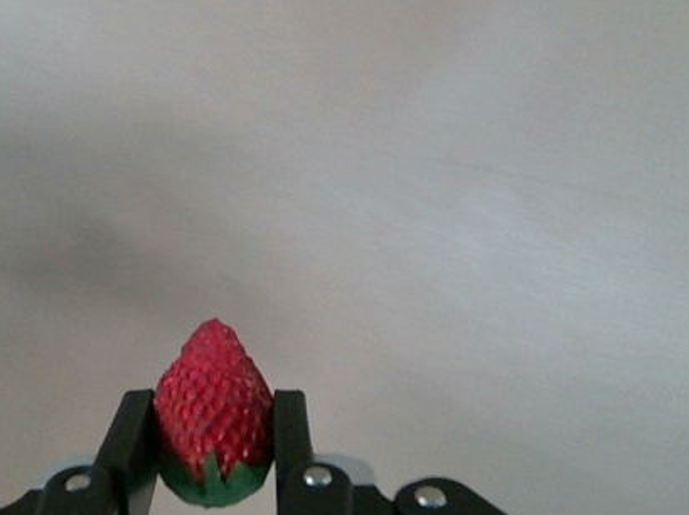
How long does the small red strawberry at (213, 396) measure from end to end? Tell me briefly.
About 40 millimetres, I think.

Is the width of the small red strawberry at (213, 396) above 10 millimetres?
Yes

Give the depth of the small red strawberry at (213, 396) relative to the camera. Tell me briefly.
Estimated at 140 millimetres.

